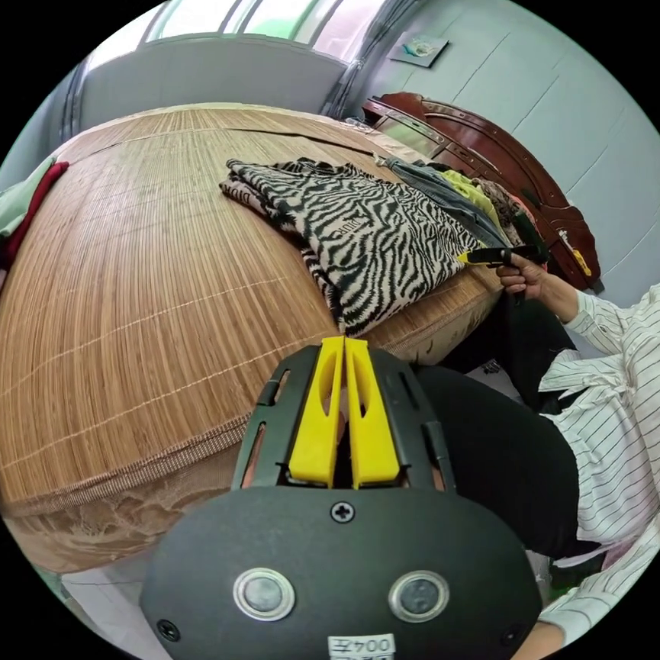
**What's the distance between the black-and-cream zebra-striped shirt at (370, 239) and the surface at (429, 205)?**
17.6in.

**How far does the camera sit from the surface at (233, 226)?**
9.8in.

